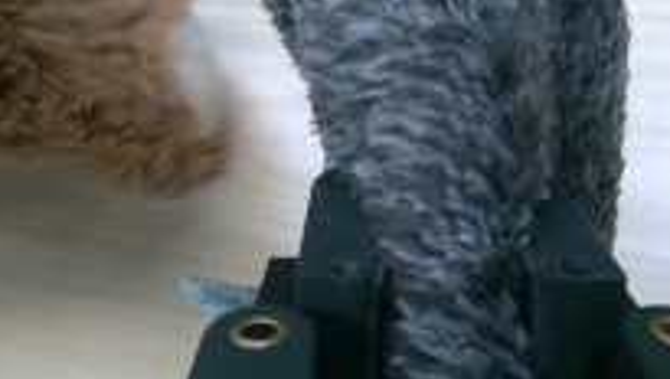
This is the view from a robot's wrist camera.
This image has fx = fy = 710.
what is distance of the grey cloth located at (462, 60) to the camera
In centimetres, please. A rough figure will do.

About 8 centimetres.

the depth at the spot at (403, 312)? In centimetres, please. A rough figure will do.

8 centimetres.

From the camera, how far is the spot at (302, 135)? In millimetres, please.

Roughly 233 millimetres.

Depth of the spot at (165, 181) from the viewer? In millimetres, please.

It's roughly 222 millimetres from the lens.

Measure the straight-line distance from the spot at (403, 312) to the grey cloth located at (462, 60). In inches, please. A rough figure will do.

About 1 inch, straight-line.

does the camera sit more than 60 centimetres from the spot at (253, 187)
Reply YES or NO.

NO.

